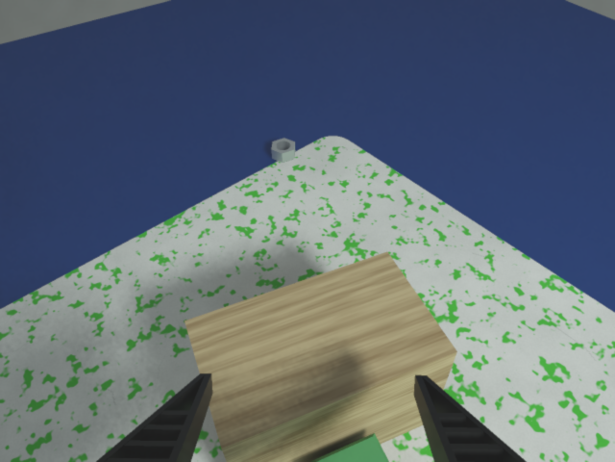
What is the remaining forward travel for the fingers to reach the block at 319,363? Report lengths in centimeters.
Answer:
2.9 cm forward.
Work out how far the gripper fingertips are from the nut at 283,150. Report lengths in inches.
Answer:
9.0 in in a straight line.
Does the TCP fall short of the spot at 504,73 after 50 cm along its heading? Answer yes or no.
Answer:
No
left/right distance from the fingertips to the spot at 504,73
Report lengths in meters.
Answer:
Close to 0.165 m right.
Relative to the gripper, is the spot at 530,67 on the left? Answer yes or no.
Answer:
No
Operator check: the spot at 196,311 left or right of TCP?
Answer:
It's left for the spot at 196,311.
